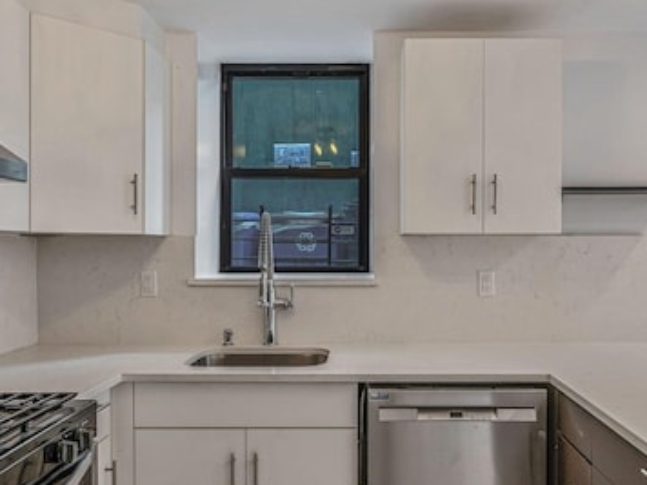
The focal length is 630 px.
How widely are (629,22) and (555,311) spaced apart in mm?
1291

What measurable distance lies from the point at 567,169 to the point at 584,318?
2.21 ft

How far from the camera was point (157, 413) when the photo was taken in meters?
2.17

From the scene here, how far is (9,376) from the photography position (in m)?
2.14

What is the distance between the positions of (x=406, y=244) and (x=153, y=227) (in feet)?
3.54

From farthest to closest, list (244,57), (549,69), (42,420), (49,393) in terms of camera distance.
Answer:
(244,57)
(549,69)
(49,393)
(42,420)

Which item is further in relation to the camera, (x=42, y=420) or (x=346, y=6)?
(x=346, y=6)

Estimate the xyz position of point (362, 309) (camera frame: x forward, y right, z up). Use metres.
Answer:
(2.80, 0.18, -0.30)

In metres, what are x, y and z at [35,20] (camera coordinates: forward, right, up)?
(2.32, -1.02, 0.79)

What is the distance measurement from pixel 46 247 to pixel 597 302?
2.46 metres

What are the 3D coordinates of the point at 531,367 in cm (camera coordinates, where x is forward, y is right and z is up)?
(215, 73, -44)

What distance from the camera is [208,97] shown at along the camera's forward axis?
321 cm

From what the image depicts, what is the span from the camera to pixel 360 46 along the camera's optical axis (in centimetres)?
297

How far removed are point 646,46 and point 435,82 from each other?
1.07m

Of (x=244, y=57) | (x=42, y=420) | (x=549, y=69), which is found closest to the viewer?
(x=42, y=420)

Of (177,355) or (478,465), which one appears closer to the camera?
(478,465)

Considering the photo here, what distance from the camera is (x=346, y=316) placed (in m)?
2.81

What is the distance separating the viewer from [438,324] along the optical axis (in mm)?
2776

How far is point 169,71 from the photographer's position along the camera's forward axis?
9.30ft

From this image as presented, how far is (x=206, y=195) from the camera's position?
3.12 metres

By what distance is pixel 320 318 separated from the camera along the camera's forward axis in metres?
2.81

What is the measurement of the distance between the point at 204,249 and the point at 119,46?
3.29ft
